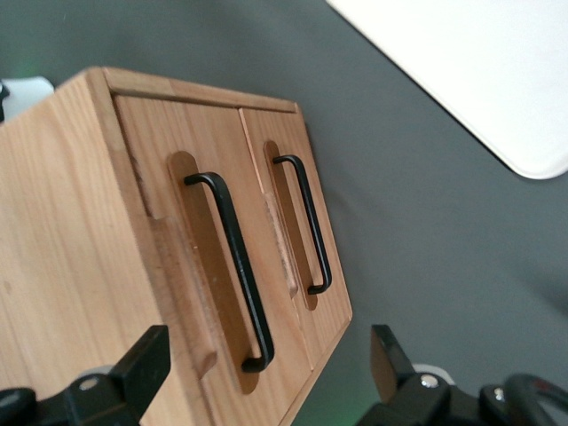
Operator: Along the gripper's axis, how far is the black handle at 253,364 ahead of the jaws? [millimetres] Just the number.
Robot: 108
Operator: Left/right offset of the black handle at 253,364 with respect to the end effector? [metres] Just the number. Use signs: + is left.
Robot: 0.019
